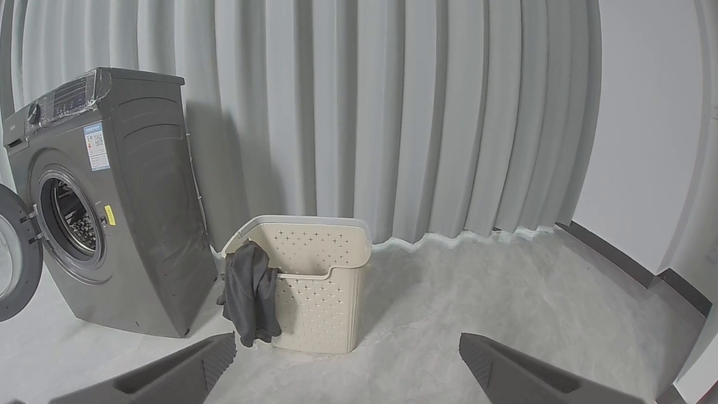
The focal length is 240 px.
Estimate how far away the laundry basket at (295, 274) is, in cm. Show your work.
Actual size ≈ 42.3 cm
Edge pixels: (292, 349), (298, 217)
Size in the image = √((298 − 292)² + (349 − 217)²) = 132 px
Distance from the camera = focal length × actual size / size in the image = 240 × 42.3 / 132 = 76.9 cm
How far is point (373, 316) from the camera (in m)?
0.836
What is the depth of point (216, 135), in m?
0.993
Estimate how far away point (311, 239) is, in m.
0.797
